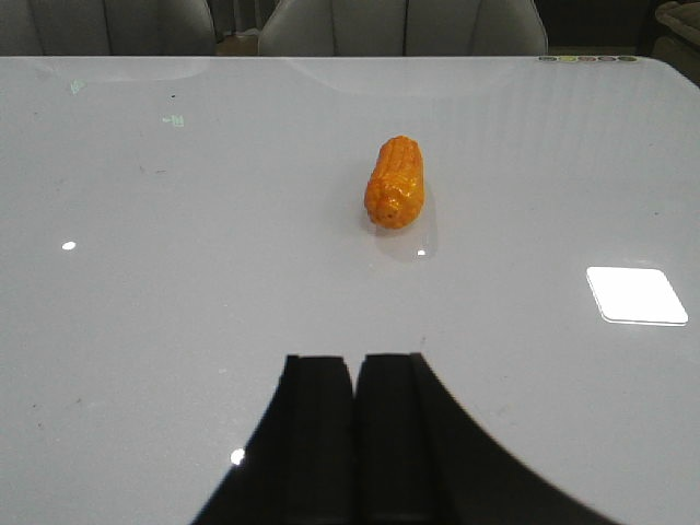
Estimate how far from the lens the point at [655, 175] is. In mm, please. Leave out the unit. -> 504
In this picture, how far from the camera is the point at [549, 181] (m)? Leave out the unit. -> 0.501
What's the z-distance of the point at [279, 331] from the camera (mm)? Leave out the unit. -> 345
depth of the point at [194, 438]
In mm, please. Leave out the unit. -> 282
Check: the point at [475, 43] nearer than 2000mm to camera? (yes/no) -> yes
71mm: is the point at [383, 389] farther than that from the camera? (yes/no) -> yes
